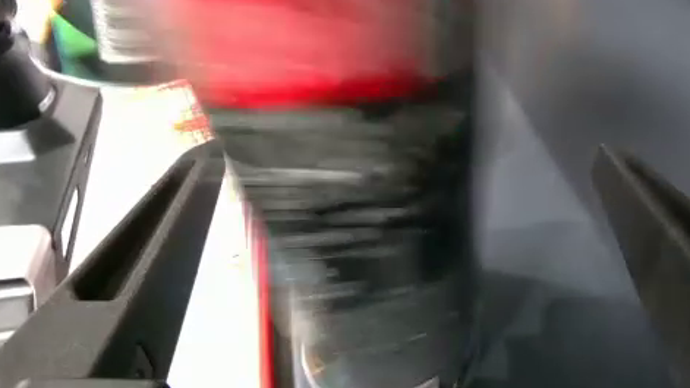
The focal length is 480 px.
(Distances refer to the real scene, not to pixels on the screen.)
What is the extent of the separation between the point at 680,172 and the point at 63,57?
0.29 m

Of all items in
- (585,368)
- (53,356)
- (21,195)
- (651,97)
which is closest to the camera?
(53,356)

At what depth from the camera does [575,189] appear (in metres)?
0.23

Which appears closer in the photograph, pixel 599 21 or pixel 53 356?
pixel 53 356

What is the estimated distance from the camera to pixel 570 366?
0.18 metres

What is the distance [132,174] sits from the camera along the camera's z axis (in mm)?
492

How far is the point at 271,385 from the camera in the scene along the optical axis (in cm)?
19.6

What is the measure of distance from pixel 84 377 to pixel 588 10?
37.9cm

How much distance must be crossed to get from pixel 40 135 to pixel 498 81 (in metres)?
0.42

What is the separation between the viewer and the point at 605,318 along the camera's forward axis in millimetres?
191

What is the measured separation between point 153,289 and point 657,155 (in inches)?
9.99

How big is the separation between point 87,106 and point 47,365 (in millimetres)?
521

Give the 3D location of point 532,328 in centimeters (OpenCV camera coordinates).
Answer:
(7.7, 5.5, 19.3)

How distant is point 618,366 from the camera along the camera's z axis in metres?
0.18

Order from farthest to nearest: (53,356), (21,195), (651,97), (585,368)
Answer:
(21,195) > (651,97) > (585,368) > (53,356)

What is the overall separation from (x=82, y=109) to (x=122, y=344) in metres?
0.51

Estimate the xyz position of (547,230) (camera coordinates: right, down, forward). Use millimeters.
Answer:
(96, 17, 221)

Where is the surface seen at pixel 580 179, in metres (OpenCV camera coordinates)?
(0.121, -0.007, 0.238)

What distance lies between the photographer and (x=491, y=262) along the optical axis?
21.5 centimetres

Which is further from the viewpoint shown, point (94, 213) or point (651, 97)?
point (94, 213)

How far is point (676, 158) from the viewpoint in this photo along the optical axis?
0.24 m

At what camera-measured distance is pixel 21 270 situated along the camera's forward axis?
1.226 feet

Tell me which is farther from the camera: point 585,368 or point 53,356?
point 585,368
